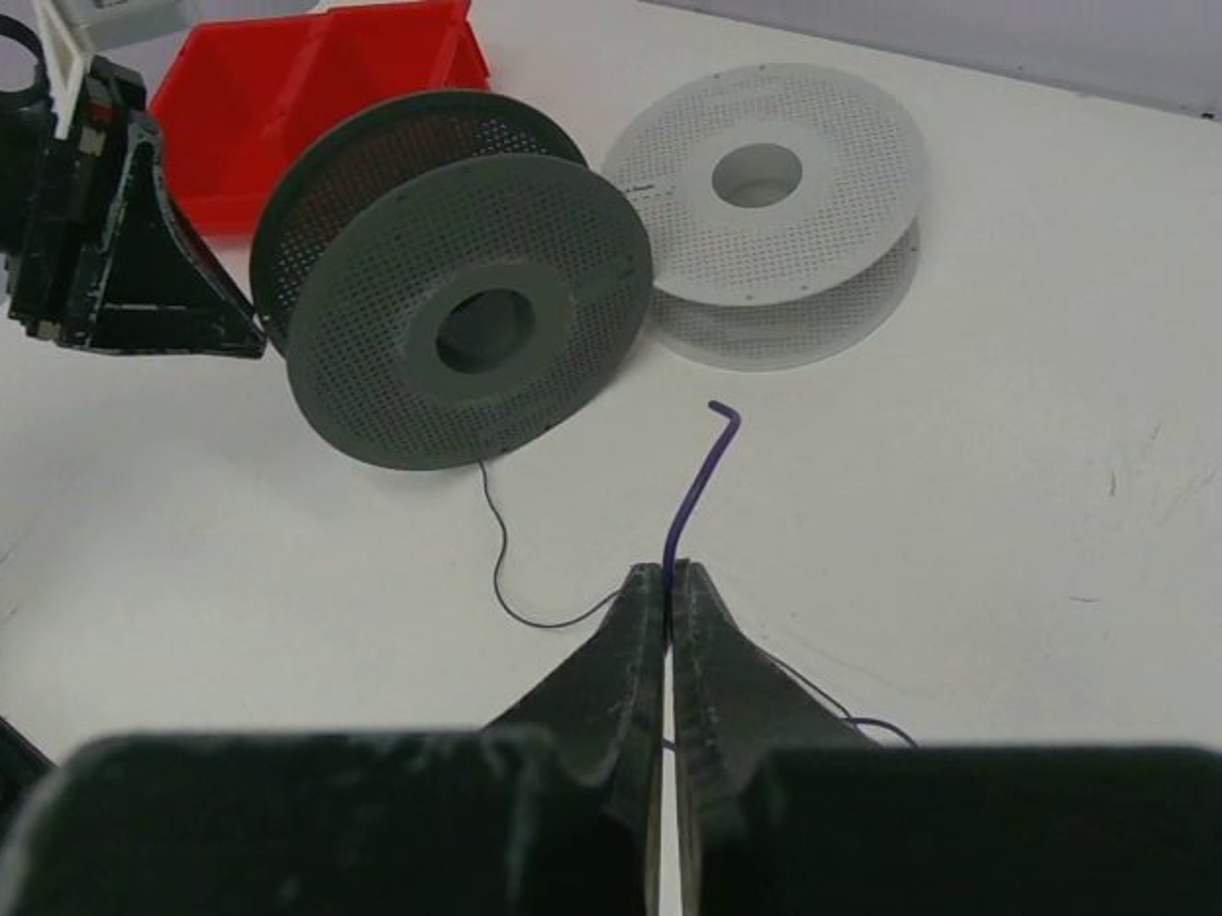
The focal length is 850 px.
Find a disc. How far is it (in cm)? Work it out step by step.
Position in the image: (477, 289)
Opposite edges: (299, 401), (639, 221)
Size in the image = √((639 - 299)² + (401 - 221)²) = 385 px
Physical size ≈ 19.5 cm
Depth = focal length · physical size / size in the image = 850 · 19.5 / 385 = 43.1 cm
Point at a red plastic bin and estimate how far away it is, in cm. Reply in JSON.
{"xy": [222, 136], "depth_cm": 69.3}
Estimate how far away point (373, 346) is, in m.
0.415
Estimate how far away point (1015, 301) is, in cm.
51.5
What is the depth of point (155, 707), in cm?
48.6
